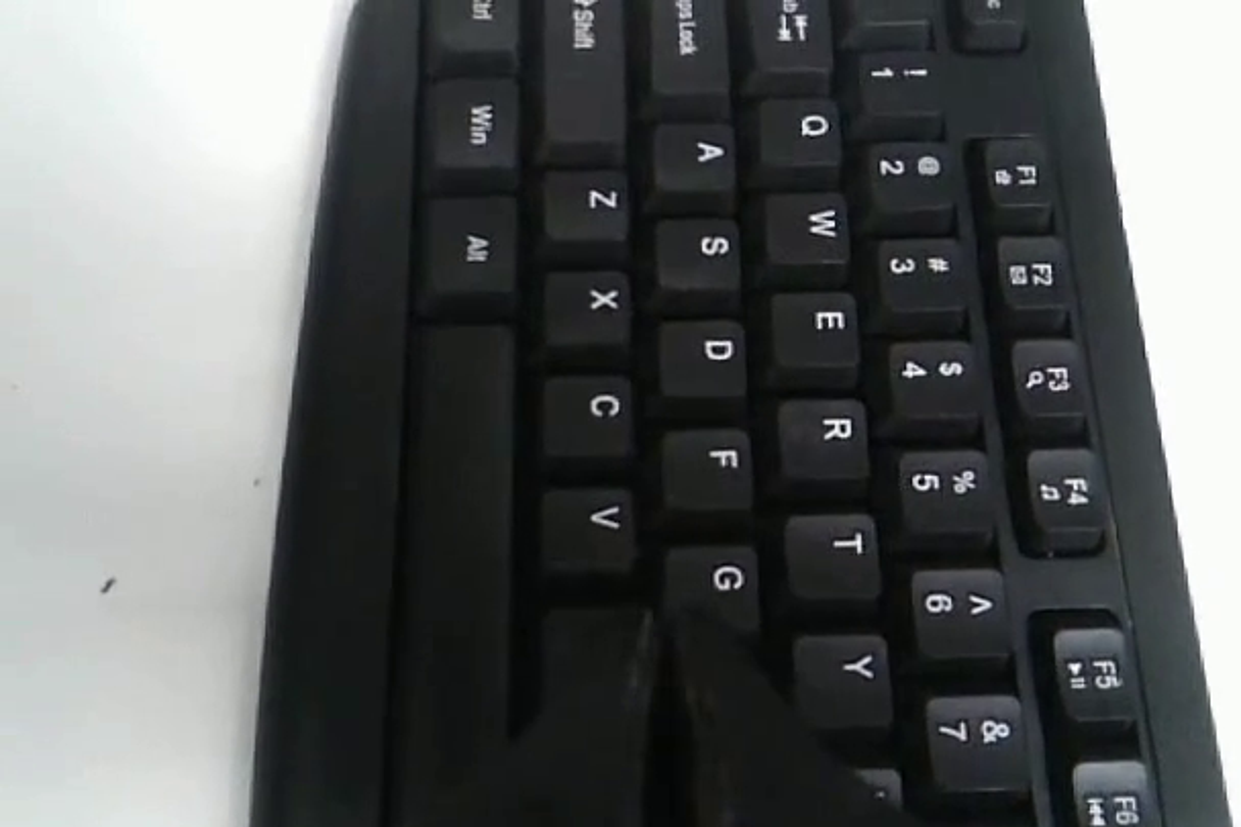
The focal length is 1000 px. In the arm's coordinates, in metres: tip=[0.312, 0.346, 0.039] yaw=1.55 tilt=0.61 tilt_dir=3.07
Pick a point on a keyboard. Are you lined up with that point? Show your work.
Keyboard: pixel (723, 307)
Spot straight below the gripper: (650, 727)
Gap right in the image ≈ 0.013 m
Gap up in the image ≈ 0.068 m
Image right, in the arm's axes = (cos(yaw), sin(yaw)) = (cos(1.55), sin(1.55)) = (0.021, 1.000)
Image up, in the arm's axes = (-sin(yaw), cos(yaw)) = (-1.000, 0.021)
Move = gap right × image right + gap up × image up = 0.013 × (0.021, 1.000) + 0.068 × (-1.000, 0.021) = (-0.068, 0.014) m
New position = tip + move = (0.312, 0.346) + (-0.068, 0.014) = (0.244, 0.360) m
Length of the move = √((-0.068)² + 0.014²) = 0.069 m
Lined up (within 0.02 m)? 0.069 ≥ 0.02, so no
